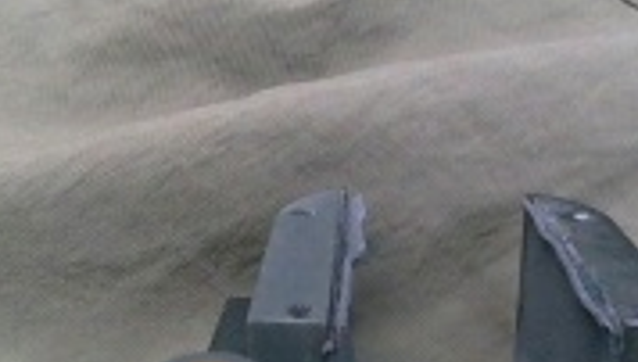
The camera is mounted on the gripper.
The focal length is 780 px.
Prompt: Compute the depth of the cloth at [152, 59] in camera coordinates. A rough figure will do. Write numbers in words.
Response: Five inches

Prompt: What's the depth of the spot at pixel [367, 120] in this frame? A rough figure will do. Write numbers in words.
Response: Five inches

Prompt: I'd like to know the distance between the spot at pixel [510, 80] and the spot at pixel [163, 320]. A rough figure will do. Write numbers in words.
Response: Three inches

